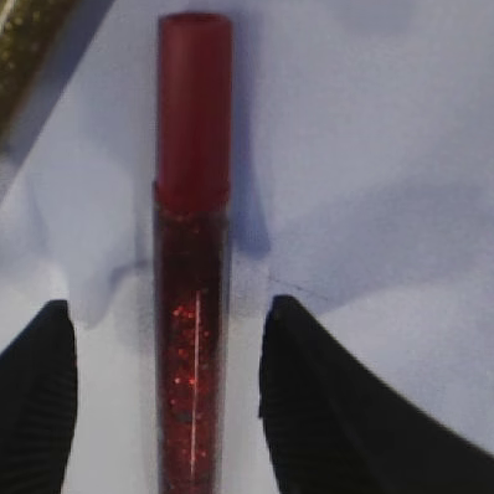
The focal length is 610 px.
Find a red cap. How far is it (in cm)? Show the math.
Position in the image: (195, 80)
Edge pixels: (193, 213), (196, 13)
Apparent size = √((196 − 193)² + (213 − 13)²) = 200 px
Physical size ≈ 3.3 cm
Depth = focal length × physical size ÷ apparent size = 610 × 3.3 ÷ 200 = 10.1 cm
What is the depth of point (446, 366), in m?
0.130
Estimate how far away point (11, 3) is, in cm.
9.4
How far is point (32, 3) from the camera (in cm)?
9.4
